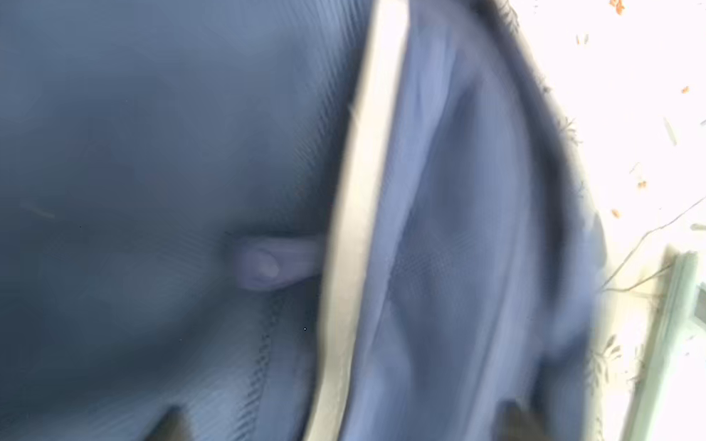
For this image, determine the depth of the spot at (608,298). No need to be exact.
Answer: 0.32 m
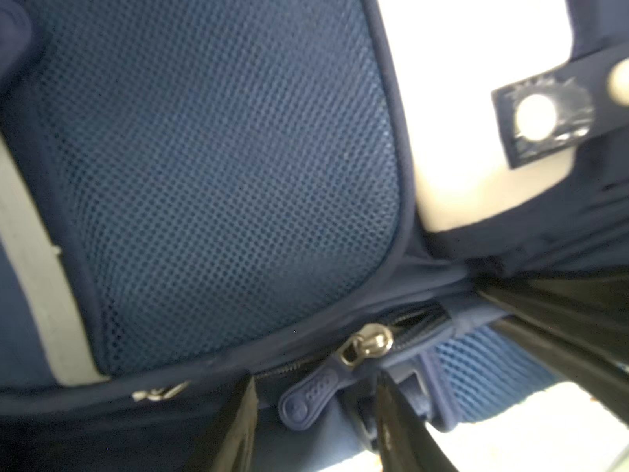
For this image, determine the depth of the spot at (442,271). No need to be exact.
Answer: 0.09 m
